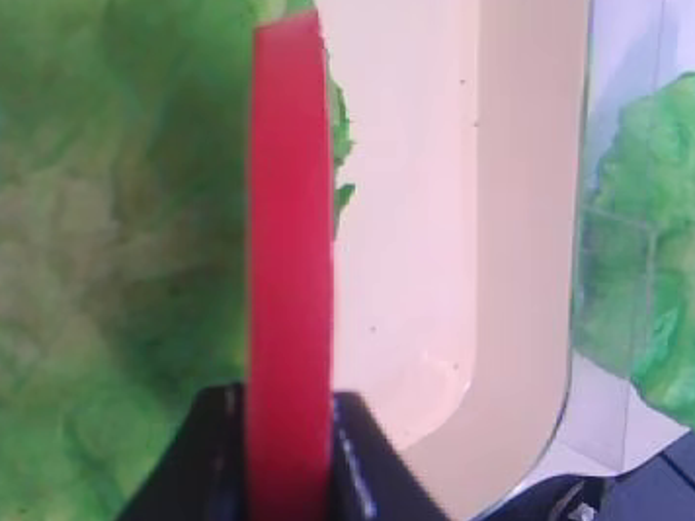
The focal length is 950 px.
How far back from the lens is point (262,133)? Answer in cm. ~8.7 cm
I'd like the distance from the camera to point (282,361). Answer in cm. ~8.8 cm
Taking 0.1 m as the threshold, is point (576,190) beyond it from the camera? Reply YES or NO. YES
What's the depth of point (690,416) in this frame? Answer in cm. ~29.8 cm
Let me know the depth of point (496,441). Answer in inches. ~10.2 in
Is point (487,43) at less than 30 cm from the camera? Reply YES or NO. YES
